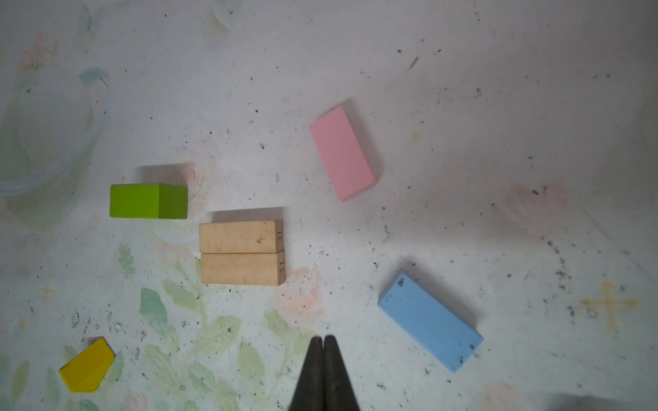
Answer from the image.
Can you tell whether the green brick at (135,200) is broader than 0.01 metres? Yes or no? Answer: yes
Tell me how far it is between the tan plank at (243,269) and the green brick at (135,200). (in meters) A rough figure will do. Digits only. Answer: 0.12
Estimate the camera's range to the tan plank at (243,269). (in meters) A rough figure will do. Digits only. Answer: 0.19
